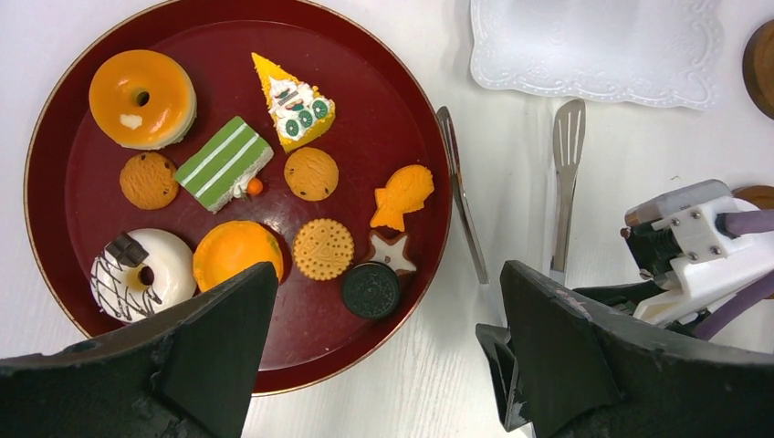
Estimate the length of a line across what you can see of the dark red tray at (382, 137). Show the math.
True span: about 29.7 cm
Opposite edges: (41, 116), (442, 251)
Apparent span = sqrt((442 - 41)^2 + (251 - 116)^2) = 423 px
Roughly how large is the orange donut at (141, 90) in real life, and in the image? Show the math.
True span: about 6.9 cm
Opposite edges: (142, 50), (142, 149)
Apparent span = 149 - 50 = 99 px
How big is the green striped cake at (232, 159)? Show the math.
True span: about 6.2 cm
Opposite edges: (194, 195), (258, 135)
Apparent span = sqrt((258 - 194)^2 + (195 - 135)^2) = 88 px
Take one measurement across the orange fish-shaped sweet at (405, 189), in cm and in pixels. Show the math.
True span: about 6.1 cm
Opposite edges: (377, 226), (424, 166)
Apparent span = sqrt((424 - 377)^2 + (226 - 166)^2) = 76 px
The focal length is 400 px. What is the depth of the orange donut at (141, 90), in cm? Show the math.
Distance from the camera = focal length * true span / apparent span = 400 * 6.9 / 99 = 27.9 cm
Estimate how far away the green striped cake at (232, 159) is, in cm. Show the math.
Distance from the camera = focal length * true span / apparent span = 400 * 6.2 / 88 = 28.2 cm
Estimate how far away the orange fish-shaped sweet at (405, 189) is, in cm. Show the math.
Distance from the camera = focal length * true span / apparent span = 400 * 6.1 / 76 = 32.1 cm
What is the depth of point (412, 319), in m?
0.326
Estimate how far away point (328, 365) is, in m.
0.301
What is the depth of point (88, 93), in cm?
28.4
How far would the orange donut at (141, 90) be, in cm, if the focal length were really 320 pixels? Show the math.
Distance from the camera = focal length * true span / apparent span = 320 * 6.9 / 99 = 22.3 cm
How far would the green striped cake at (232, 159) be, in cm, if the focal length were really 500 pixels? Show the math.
Distance from the camera = focal length * true span / apparent span = 500 * 6.2 / 88 = 35.2 cm
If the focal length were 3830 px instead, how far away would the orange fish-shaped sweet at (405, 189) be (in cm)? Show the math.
Distance from the camera = focal length * true span / apparent span = 3830 * 6.1 / 76 = 307.4 cm
